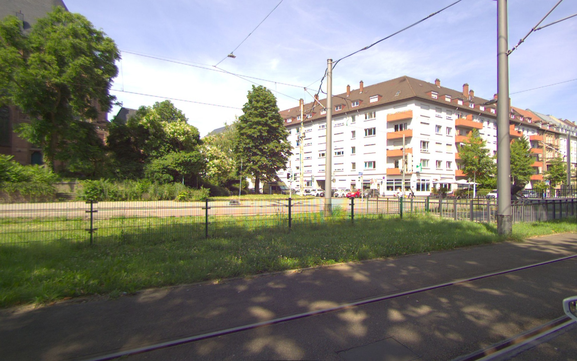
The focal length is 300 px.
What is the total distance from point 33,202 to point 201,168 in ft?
54.9

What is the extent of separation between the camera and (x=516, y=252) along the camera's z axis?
6.63 metres

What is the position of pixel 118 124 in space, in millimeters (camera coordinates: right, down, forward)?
(-19690, -6425, 33915)

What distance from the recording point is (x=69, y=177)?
2816 centimetres

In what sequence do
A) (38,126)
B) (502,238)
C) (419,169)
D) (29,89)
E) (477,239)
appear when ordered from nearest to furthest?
1. (477,239)
2. (502,238)
3. (29,89)
4. (38,126)
5. (419,169)

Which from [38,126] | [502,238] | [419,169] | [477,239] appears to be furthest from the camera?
[419,169]

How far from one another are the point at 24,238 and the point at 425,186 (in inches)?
2024

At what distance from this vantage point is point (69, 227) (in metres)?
10.2

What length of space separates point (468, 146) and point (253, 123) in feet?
97.8

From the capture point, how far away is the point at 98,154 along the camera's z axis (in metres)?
30.8

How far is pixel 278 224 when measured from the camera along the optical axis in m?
10.0

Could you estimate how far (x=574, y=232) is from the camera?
9.65 m

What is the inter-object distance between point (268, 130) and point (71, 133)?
2369 centimetres

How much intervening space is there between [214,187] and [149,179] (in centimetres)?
766

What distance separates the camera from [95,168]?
30351mm

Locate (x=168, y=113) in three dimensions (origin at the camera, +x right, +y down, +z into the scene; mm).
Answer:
(-27184, -14857, 65846)

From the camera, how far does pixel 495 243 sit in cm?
766

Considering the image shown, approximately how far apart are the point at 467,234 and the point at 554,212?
832 cm

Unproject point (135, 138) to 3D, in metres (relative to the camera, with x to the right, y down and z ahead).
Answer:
(-18.71, -5.05, 35.60)

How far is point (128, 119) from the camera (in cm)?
3107

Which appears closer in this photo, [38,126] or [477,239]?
[477,239]

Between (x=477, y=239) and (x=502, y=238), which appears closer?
(x=477, y=239)

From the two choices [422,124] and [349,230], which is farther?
[422,124]
